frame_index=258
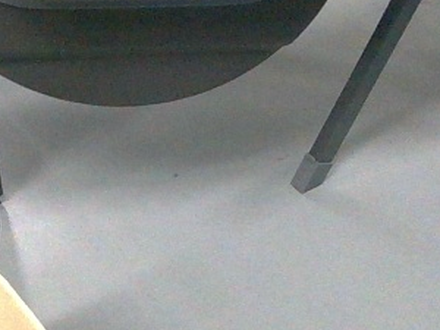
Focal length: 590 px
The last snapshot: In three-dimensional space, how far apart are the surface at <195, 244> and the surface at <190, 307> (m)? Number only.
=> 0.109
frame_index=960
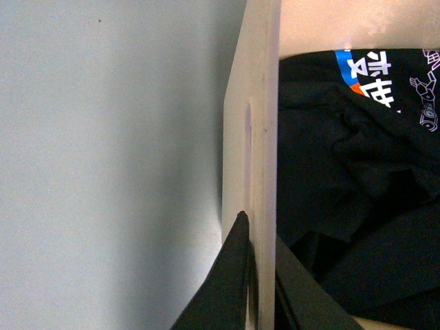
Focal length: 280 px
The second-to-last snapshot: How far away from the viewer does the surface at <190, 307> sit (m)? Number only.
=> 0.752
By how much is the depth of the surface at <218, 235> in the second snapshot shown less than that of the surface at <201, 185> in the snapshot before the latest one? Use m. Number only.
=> 0.671
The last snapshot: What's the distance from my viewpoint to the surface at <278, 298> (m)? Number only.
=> 0.065
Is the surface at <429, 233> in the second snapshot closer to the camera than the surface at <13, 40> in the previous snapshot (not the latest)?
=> yep
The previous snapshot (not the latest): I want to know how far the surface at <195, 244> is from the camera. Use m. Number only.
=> 0.838
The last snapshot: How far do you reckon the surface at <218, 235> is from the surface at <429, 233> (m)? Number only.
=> 0.175
